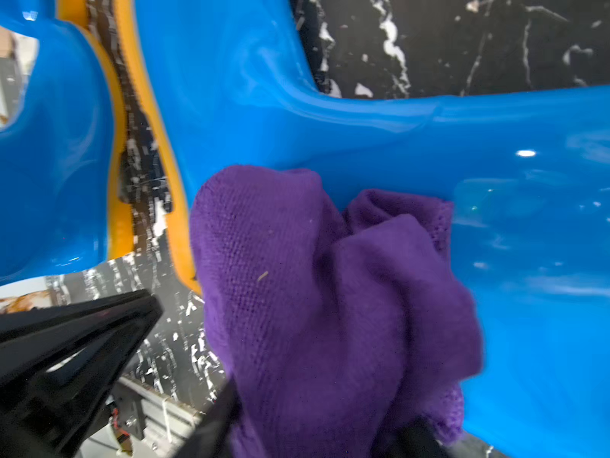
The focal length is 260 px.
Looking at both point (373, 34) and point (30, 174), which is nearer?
point (373, 34)

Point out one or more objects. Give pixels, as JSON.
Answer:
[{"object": "purple cloth", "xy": [314, 297]}]

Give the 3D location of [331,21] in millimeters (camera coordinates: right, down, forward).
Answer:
(17, -121, 161)

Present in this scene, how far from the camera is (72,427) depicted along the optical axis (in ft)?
0.422

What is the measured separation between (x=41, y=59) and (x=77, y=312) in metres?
0.258

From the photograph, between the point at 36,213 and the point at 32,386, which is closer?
the point at 32,386

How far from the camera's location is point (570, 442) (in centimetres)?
11.9

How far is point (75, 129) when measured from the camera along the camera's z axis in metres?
0.267

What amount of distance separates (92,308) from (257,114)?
0.136 metres

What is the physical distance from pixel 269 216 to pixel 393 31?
130 mm

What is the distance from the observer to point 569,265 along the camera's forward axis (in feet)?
0.350

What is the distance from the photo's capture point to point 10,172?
0.243 meters

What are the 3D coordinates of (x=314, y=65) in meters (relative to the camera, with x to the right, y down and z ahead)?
(0.006, -0.101, 0.171)

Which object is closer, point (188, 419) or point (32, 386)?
point (32, 386)

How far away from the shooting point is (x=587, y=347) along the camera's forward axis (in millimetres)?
110

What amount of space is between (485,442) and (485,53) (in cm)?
20.0

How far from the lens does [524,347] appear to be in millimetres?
123

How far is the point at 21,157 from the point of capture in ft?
0.809
